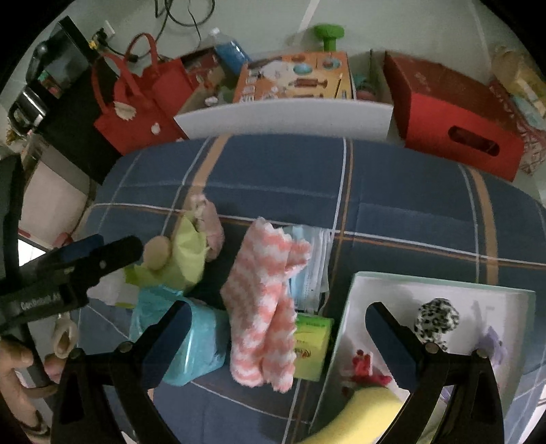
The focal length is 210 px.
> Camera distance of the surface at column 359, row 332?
About 18.5 cm.
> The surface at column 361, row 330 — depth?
About 18.5 cm.
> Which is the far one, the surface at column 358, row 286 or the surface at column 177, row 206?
The surface at column 177, row 206.
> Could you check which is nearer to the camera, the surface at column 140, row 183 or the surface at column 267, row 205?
The surface at column 267, row 205.
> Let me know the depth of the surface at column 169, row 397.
About 19.9 cm.
